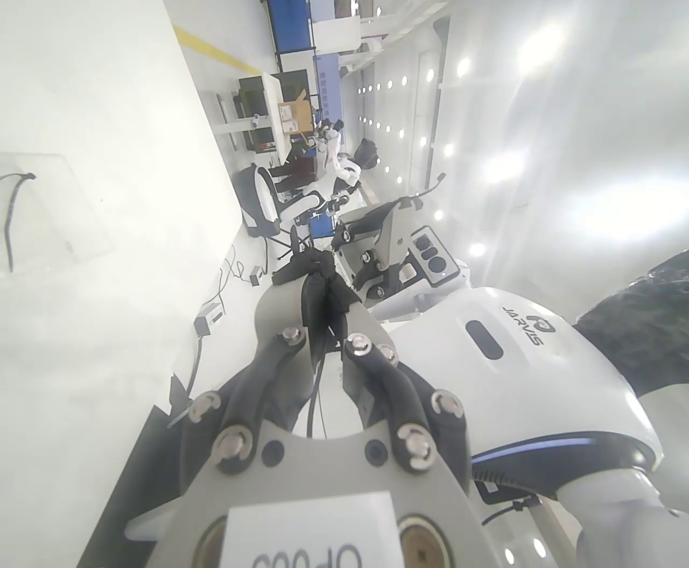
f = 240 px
Is point [556, 214] located more distant from the camera compared to point [305, 112]? Answer yes or no. -> yes
How far away does point [513, 368] sit from the point where this was shot? -> approximately 0.31 metres
How far would I have to move to get from point [504, 216] to point [305, 112] in a straight line? -> approximately 3.86 metres
What's the range from the camera to point [566, 44]? -> approximately 3.04 metres
How long would a straight line from point [556, 214] to point [584, 270] be? -> approximately 0.86 metres
Is point [584, 270] more in the foreground than point [504, 216]? Answer yes or no. -> yes
need distance point [513, 368] to point [597, 538] -> approximately 0.18 metres
